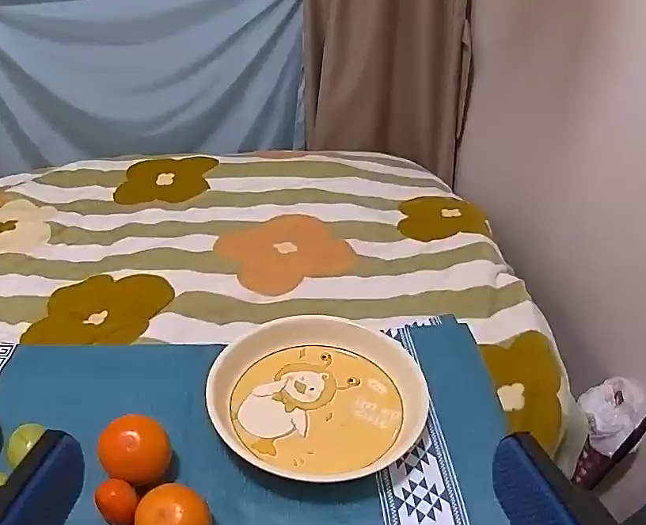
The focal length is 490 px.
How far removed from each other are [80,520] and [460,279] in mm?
787

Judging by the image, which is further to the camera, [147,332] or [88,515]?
[147,332]

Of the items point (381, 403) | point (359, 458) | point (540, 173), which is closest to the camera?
point (359, 458)

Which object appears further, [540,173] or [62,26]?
[62,26]

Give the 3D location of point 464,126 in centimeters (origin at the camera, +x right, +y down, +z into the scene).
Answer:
(46.8, -45.1, 151.3)

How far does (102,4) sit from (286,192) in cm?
95.0

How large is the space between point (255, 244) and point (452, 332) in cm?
57.9

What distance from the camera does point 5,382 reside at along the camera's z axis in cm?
43.1

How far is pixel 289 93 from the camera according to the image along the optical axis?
1642 mm

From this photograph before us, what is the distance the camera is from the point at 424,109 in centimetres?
156.8

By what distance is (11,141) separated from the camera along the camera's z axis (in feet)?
4.88

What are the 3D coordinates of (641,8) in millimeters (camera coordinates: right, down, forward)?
(621, -499, 691)

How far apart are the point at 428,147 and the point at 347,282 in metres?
0.88

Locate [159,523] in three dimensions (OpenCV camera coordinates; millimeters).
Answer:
(-113, 181, 290)

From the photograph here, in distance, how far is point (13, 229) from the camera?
1.03m

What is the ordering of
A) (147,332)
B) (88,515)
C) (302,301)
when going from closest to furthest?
(88,515) < (147,332) < (302,301)

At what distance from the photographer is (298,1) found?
1.47 meters

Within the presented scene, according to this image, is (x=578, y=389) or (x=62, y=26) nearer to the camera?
(x=578, y=389)

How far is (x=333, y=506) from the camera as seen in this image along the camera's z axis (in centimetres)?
35.9

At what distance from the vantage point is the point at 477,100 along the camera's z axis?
1.40 m

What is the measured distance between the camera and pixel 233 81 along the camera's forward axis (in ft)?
5.18

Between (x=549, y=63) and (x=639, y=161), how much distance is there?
1.251ft

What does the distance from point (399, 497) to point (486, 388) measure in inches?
6.19
